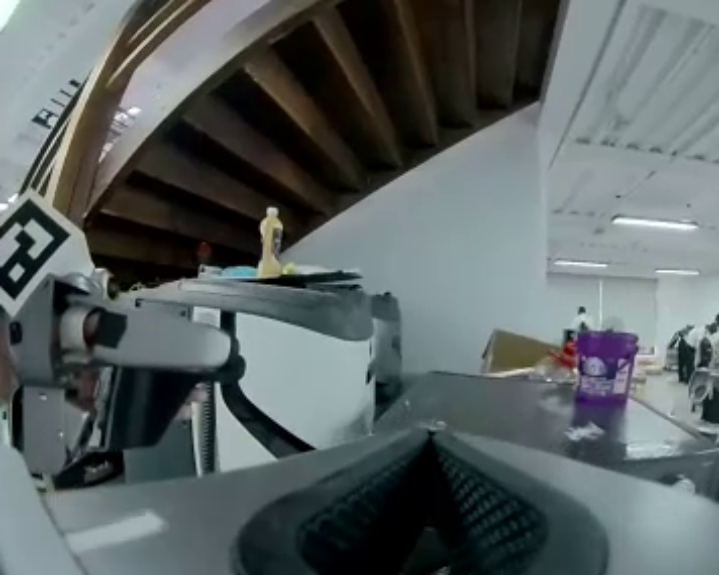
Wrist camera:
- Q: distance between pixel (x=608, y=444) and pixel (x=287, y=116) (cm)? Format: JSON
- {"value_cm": 144.7}
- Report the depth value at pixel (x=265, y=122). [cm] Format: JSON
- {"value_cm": 124.9}
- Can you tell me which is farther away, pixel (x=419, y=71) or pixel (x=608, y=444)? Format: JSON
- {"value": "pixel (x=419, y=71)"}
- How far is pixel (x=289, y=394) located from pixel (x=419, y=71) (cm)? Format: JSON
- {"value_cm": 136.7}
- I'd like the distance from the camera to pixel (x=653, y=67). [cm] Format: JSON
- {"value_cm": 103.4}
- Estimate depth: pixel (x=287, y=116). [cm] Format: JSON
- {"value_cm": 118.0}
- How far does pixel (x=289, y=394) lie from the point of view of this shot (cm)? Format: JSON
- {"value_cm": 66.3}
